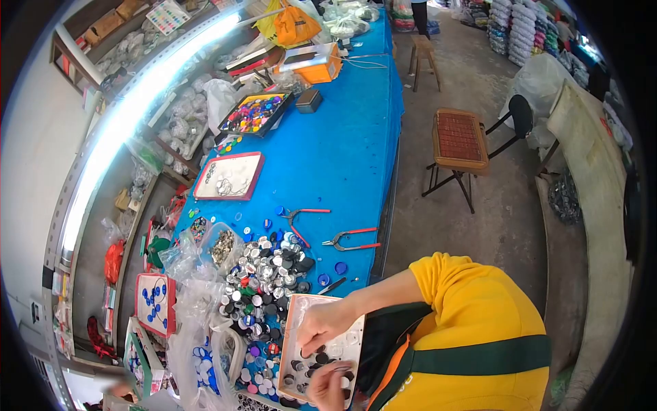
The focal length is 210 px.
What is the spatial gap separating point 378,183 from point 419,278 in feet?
1.095

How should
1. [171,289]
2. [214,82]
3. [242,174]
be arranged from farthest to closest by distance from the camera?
[214,82], [242,174], [171,289]

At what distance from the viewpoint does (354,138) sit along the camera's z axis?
0.676m

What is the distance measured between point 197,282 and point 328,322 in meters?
0.421

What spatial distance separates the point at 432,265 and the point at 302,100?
756 mm

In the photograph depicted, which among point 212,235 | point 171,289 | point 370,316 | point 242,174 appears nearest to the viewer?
point 370,316

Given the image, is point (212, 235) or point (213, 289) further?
point (212, 235)

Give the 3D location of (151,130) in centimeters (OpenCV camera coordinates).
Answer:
(-135.3, -65.7, 120.4)

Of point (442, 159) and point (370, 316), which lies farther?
point (442, 159)

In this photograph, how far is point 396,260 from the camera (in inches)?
40.50

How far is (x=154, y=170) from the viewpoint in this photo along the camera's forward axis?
1200mm

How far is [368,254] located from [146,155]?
1.603 m

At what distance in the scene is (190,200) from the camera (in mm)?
849

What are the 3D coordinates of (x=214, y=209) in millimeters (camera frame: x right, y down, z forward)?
(-415, -8, 761)

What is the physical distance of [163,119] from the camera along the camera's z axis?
1249 millimetres

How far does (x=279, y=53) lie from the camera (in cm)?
88.7

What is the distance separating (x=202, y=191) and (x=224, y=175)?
0.123 metres

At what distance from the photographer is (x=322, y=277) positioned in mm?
524

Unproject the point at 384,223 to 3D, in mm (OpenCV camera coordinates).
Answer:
(332, 60, 1038)

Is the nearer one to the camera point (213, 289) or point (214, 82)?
point (213, 289)

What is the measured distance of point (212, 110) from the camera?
4.756 ft

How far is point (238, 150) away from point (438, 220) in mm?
1058

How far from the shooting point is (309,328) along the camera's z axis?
282mm
